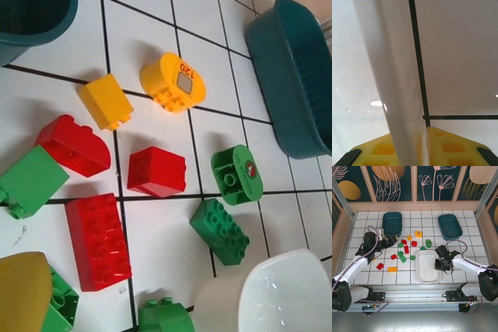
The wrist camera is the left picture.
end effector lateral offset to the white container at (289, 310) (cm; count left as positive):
-9.8
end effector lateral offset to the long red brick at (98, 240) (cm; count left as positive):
7.1
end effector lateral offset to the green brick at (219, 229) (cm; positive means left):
-1.8
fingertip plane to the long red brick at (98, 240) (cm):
12.4
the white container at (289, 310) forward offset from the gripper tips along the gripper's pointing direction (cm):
19.6
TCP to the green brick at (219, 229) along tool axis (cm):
19.8
